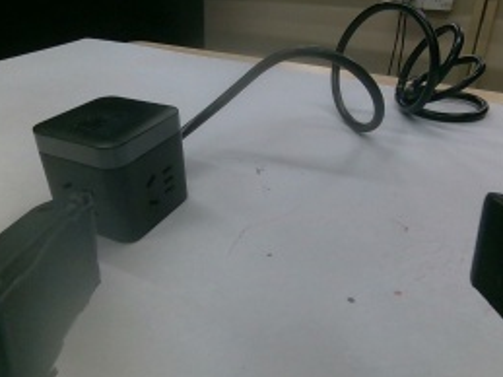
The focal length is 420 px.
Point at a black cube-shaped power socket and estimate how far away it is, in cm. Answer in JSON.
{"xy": [111, 148], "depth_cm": 19.5}
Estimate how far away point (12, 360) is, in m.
0.063
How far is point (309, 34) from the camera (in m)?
1.551
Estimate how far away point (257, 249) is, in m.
0.217
